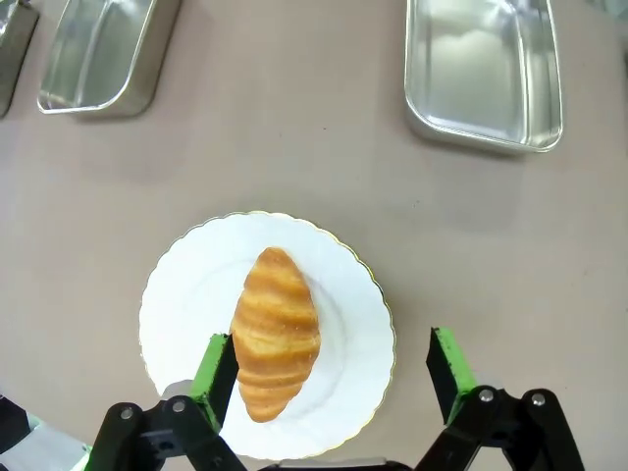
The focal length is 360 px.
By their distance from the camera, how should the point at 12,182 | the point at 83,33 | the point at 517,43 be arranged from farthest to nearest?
the point at 12,182, the point at 83,33, the point at 517,43

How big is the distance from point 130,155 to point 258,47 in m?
0.16

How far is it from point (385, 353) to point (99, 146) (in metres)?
0.33

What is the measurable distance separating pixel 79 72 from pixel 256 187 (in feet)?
0.83

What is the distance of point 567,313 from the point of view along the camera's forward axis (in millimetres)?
264

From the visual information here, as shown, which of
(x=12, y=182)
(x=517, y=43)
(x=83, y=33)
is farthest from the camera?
(x=12, y=182)

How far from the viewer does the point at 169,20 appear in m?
0.27

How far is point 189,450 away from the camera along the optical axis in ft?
0.25

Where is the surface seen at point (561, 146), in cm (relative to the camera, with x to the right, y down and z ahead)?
(22.5, -8.8, 25.9)

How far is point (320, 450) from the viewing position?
10.87 inches

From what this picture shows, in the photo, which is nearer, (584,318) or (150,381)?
(584,318)

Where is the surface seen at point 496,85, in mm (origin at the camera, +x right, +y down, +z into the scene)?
(160, -138, 262)

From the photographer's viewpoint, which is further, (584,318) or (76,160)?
(76,160)

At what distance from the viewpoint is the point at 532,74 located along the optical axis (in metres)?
0.25

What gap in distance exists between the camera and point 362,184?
279mm

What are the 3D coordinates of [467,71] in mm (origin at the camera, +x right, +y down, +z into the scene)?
(134, -150, 264)

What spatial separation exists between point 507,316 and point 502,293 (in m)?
0.02

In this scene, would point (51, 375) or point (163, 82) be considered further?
point (51, 375)

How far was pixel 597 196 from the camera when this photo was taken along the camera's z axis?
0.840ft

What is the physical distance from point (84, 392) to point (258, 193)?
0.997ft

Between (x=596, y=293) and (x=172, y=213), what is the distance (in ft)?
1.32

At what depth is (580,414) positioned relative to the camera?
264 millimetres

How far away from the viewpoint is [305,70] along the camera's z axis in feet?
0.92
